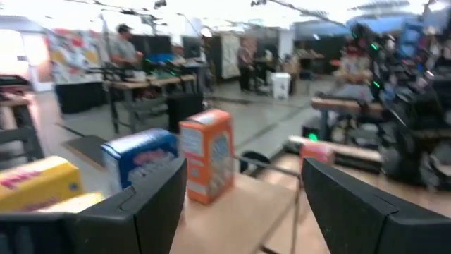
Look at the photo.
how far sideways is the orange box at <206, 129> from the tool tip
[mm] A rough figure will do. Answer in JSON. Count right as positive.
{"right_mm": -38}
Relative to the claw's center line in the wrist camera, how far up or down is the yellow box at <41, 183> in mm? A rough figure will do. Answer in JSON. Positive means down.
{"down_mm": 45}
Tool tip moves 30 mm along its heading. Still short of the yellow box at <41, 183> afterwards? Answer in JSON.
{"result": true}
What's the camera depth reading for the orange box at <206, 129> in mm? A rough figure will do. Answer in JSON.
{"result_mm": 299}
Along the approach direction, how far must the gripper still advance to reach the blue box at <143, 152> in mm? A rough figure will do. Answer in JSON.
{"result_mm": 120}
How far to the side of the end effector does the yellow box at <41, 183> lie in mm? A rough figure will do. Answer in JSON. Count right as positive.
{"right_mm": -156}
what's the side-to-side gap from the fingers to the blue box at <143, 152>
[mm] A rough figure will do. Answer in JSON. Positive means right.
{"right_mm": -98}
